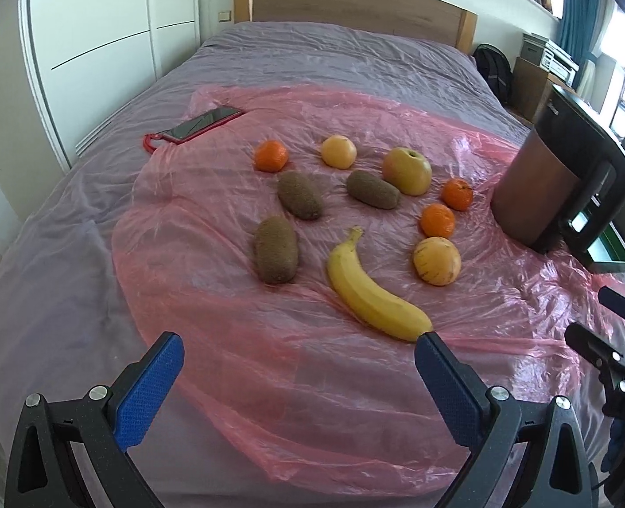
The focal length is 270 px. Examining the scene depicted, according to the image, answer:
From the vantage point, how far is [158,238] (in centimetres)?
25.5

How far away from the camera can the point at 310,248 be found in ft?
0.894

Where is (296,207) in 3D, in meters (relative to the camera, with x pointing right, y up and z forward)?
(-0.018, 0.052, 0.300)

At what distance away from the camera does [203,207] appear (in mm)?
287

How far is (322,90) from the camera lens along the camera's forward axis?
494 mm

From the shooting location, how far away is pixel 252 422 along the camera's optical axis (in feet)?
0.520

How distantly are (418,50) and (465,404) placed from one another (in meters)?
1.530

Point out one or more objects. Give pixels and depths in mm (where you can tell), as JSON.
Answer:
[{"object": "wooden headboard", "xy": [354, 5]}, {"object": "red case", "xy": [201, 126], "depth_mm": 439}, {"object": "pink plastic sheet", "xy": [216, 355], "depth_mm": 187}, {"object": "banana", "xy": [374, 293], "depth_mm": 225}, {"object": "yellow apple", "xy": [408, 170], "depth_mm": 329}]

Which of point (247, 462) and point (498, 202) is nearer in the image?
point (247, 462)

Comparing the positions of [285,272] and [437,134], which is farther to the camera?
[437,134]

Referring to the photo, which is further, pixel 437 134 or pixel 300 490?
pixel 437 134

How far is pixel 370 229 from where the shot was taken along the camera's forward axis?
0.292 meters

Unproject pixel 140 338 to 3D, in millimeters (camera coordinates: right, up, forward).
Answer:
(-147, -72, 192)

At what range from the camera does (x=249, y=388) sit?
174 millimetres

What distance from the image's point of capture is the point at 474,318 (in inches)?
9.08

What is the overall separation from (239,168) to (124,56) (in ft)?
3.256

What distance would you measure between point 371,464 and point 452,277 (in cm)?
19.2

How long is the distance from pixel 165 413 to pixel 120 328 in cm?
9.5
